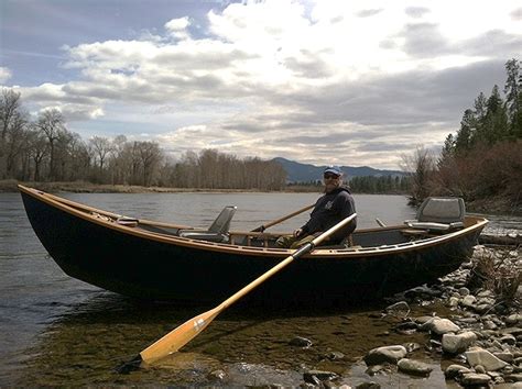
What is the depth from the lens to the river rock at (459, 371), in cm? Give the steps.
Opposite edges: (445, 377), (470, 368)
True span across the view ≈ 26.2 cm
Apparent span = √((470 − 445)² + (377 − 368)²) = 27 px
Focal length ≈ 500 px
Depth = focal length × true span / apparent span = 500 × 26.2 / 27 = 485.2 cm
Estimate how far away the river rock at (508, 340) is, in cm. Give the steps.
Opposite edges: (498, 339), (516, 342)
True span across the view ≈ 22.4 cm
Apparent span = √((516 − 498)² + (342 − 339)²) = 18 px
Depth = focal length × true span / apparent span = 500 × 22.4 / 18 = 622.2 cm
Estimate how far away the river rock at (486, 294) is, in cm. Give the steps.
Opposite edges: (477, 297), (492, 293)
True span across the view ≈ 25.3 cm
Apparent span = √((492 − 477)² + (297 − 293)²) = 16 px
Depth = focal length × true span / apparent span = 500 × 25.3 / 16 = 790.6 cm
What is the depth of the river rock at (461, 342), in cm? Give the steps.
Opposite edges: (441, 342), (476, 339)
True span across the view ≈ 39.7 cm
Apparent span = √((476 − 441)² + (342 − 339)²) = 35 px
Depth = focal length × true span / apparent span = 500 × 39.7 / 35 = 567.1 cm
